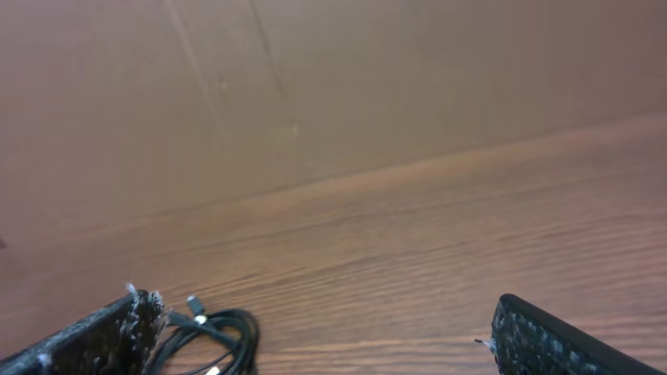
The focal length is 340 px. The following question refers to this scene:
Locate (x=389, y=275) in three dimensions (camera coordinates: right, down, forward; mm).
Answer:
(65, 99, 373)

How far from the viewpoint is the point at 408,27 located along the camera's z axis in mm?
527

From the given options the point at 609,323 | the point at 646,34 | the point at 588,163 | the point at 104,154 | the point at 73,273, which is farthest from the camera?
the point at 104,154

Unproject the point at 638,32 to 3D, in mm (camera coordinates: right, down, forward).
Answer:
(453, -226, 495)

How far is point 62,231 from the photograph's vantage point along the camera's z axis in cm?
79.8

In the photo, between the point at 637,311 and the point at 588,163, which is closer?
the point at 637,311

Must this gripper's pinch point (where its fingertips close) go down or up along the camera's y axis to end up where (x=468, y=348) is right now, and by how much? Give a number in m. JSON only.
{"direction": "down", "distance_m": 0.096}

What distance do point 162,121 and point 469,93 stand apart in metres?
0.56

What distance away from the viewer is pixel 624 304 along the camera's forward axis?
267 mm

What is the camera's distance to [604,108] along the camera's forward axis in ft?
1.79

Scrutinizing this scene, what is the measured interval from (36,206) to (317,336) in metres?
0.81

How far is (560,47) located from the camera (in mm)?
514

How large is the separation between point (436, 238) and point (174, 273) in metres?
0.38

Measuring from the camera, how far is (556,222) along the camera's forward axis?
371mm

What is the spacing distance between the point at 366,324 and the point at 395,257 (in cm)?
9.7

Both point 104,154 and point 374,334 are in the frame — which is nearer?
point 374,334

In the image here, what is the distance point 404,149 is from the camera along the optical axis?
61.3 centimetres

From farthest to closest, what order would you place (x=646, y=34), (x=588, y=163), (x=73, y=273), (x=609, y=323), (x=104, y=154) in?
(x=104, y=154)
(x=73, y=273)
(x=646, y=34)
(x=588, y=163)
(x=609, y=323)

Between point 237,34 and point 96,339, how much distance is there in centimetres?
57.8

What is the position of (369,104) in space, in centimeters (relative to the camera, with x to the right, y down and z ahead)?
(6.7, -14.1, 58.5)

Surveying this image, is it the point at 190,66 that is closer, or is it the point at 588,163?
the point at 588,163

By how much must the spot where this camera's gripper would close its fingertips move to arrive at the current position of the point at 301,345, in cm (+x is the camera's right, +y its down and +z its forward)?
(-2.7, 11.7, 22.6)

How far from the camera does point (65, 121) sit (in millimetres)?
667

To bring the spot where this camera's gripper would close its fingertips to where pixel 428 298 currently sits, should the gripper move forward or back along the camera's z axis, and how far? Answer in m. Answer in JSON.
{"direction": "forward", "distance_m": 0.233}

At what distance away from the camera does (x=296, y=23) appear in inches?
21.40

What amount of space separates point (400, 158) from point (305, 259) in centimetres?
28.2

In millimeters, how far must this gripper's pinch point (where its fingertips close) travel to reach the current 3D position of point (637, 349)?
270
